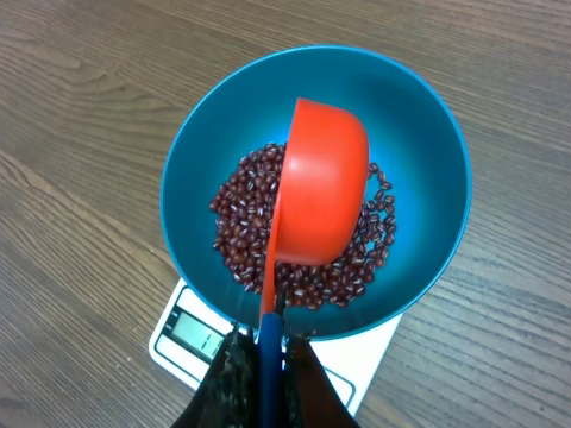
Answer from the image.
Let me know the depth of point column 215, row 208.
0.264 metres
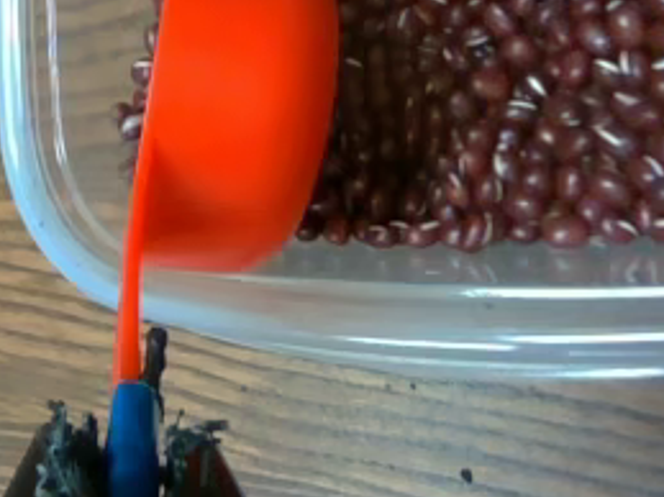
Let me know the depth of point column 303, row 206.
0.144 metres
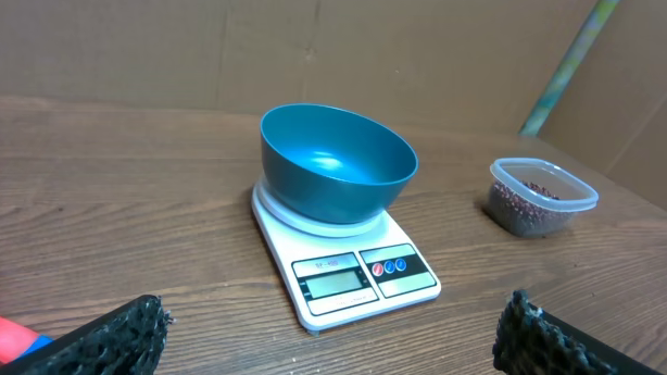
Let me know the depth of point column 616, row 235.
0.589 metres
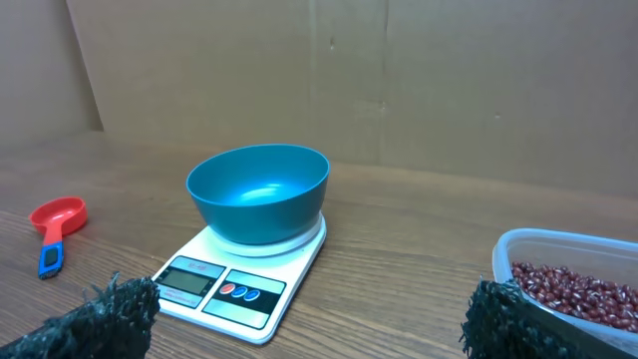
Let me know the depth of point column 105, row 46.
0.801 metres
